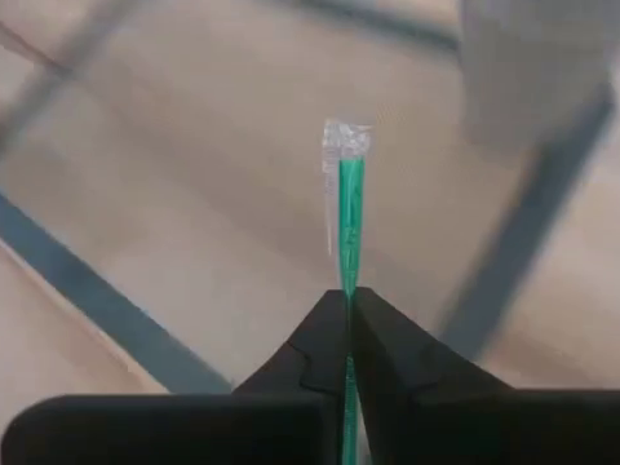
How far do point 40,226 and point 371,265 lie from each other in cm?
25.5

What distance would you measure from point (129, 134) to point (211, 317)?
17.2cm

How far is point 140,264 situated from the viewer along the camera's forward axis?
285 mm

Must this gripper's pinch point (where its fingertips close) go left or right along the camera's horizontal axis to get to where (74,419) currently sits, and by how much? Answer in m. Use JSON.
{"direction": "left", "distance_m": 0.031}

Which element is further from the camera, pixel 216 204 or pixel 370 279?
pixel 216 204

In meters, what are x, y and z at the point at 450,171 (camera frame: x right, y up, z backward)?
(0.086, 0.037, -0.256)

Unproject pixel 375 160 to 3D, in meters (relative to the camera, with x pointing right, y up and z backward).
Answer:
(0.042, 0.046, -0.272)

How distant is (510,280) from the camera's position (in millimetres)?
224

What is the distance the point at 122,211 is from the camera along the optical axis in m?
0.306

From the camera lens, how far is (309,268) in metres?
0.255

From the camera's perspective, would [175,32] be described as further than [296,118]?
Yes

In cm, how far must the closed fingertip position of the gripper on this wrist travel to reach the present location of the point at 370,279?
13.6

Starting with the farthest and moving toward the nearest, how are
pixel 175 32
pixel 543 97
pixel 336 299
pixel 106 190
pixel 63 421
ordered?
pixel 175 32, pixel 106 190, pixel 543 97, pixel 336 299, pixel 63 421

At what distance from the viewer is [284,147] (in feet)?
0.961

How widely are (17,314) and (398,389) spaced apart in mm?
320

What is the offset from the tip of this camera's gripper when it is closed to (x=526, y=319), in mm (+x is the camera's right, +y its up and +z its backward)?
(101, -26, -106)

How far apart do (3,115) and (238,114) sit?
0.239 meters

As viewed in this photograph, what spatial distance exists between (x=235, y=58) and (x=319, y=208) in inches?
6.19

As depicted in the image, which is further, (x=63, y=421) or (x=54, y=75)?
(x=54, y=75)

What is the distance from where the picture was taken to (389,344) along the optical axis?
74 mm

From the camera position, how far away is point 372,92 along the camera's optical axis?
0.960ft

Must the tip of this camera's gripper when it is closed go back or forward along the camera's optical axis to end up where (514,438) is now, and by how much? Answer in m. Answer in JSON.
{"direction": "back", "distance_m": 0.072}

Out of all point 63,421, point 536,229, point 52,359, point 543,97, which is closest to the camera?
point 63,421

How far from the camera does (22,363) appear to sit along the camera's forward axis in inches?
10.94

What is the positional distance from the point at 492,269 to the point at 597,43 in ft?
0.378

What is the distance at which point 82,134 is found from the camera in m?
0.348

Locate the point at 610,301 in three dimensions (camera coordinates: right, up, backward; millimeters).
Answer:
(151, -35, -209)
